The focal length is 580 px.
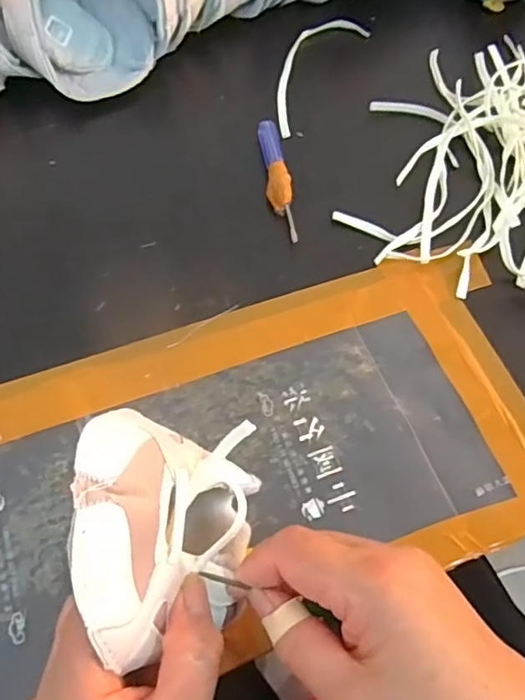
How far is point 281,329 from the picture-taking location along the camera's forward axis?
400mm

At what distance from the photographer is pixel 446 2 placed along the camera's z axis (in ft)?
2.001

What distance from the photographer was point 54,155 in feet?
1.614

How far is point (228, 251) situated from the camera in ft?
1.431

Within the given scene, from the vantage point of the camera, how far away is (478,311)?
0.417 m

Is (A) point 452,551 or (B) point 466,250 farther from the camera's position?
(B) point 466,250

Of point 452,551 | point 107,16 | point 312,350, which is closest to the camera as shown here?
point 452,551

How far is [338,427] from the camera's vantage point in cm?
36.6

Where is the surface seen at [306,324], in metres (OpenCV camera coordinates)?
(0.031, -0.018, 0.402)

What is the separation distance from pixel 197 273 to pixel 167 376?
3.33 inches

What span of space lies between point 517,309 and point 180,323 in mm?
240

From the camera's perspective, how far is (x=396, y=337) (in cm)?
40.2

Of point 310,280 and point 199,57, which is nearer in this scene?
point 310,280

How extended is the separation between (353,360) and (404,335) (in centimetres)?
4.3

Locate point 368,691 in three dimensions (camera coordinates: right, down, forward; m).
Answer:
(0.041, 0.132, 0.222)

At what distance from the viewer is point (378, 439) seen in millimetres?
361

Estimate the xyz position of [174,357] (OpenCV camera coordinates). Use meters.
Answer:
(-0.059, 0.005, 0.392)

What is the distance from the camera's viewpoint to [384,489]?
13.65 inches

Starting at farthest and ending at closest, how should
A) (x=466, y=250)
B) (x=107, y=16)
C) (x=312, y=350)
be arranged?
(x=107, y=16), (x=466, y=250), (x=312, y=350)

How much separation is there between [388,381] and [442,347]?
47 mm

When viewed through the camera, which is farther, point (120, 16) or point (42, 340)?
point (120, 16)

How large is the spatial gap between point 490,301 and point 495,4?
0.360m

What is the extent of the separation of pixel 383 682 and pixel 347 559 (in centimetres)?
4.6
